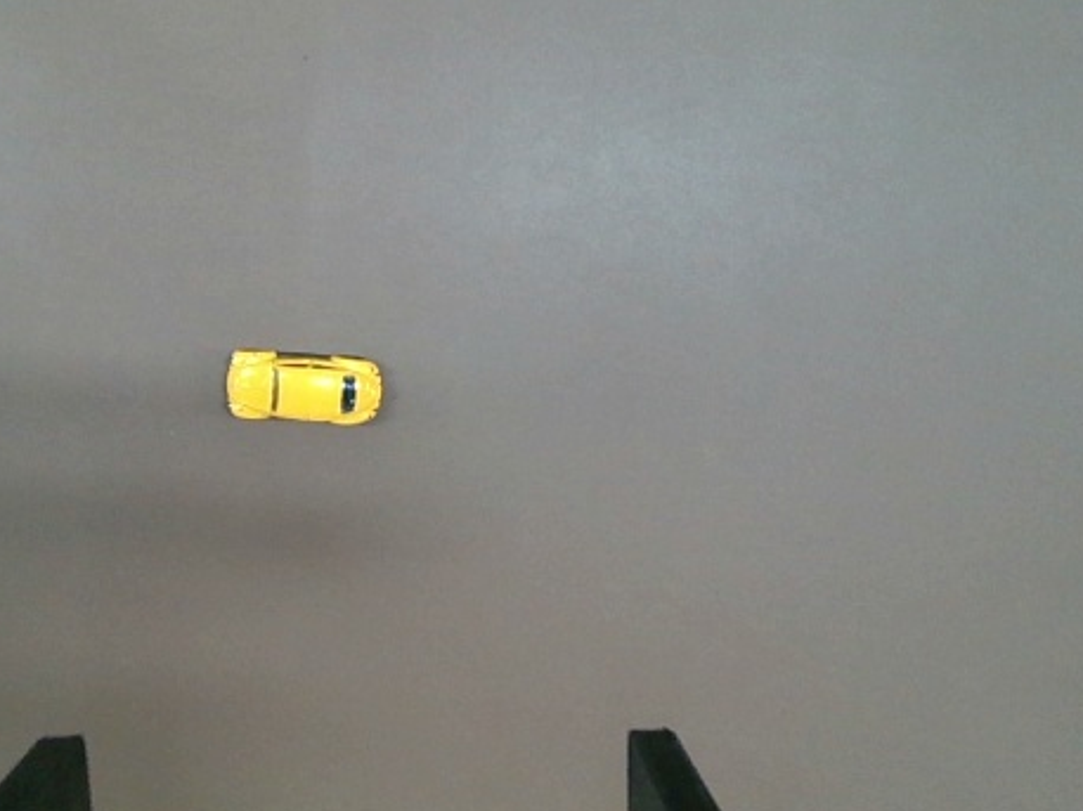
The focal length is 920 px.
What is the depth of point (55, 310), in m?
0.65
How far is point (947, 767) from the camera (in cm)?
67.8
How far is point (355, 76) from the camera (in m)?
0.61
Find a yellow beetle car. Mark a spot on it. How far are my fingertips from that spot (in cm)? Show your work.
Where the fingertips would meet: at (361, 745), depth ≈ 16.4 cm
Yellow beetle car: at (287, 386), depth ≈ 60.6 cm
Forward = object depth − fingertip depth = 60.6 − 16.4 = 44.2 cm
Right of the fingertips ≈ -7.8 cm
Down from the fingertips ≈ -7.7 cm
Total distance = √(forward² + right² + down²) = √(44.2² + (-7.8)² + (-7.7)²) = 45.5 cm
